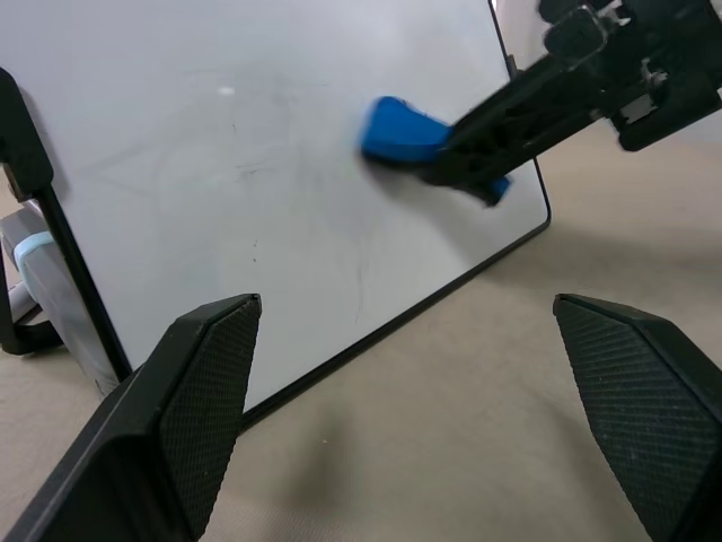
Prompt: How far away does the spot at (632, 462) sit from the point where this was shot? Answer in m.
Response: 0.07m

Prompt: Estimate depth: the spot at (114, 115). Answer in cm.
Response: 13cm

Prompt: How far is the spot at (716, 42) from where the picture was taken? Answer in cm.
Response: 14cm

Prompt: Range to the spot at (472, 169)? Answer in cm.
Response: 18cm

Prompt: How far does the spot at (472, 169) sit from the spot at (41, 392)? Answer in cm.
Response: 20cm

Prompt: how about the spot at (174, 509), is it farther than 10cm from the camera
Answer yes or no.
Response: No

